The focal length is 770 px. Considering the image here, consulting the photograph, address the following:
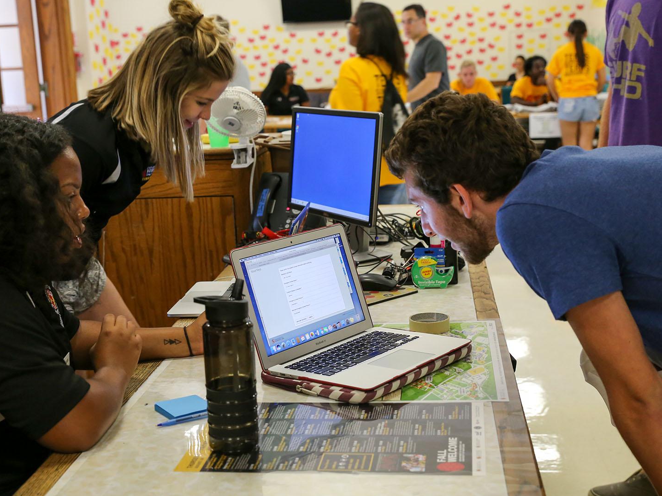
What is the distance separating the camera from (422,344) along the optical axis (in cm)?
154

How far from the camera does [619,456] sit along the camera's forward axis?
2.43m

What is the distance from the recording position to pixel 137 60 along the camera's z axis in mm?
2001

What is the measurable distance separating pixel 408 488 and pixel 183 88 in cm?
133

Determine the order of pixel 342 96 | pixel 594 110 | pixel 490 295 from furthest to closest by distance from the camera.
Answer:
pixel 594 110, pixel 342 96, pixel 490 295

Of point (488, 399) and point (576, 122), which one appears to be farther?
point (576, 122)

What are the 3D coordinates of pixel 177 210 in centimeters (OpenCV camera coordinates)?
(-58, -14, 291)

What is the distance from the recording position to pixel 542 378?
10.0 feet

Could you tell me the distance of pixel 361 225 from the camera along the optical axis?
227 cm

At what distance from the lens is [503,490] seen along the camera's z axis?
1027 mm

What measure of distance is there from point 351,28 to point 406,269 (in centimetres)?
238

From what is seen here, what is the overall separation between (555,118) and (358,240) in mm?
5823

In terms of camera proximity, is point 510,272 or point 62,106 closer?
point 510,272

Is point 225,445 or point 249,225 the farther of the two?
point 249,225

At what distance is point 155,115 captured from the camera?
6.59ft

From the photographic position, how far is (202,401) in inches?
53.5

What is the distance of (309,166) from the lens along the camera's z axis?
250 centimetres

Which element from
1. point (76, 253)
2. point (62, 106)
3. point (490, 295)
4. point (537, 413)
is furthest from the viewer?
point (62, 106)

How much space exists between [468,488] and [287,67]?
7.03 m

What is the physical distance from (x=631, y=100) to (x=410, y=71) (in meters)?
2.45

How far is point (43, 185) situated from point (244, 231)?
66.8 inches

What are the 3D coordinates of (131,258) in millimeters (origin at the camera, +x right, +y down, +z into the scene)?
(-766, 40, 2937)

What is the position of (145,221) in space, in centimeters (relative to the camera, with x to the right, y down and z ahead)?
(-71, -10, 292)
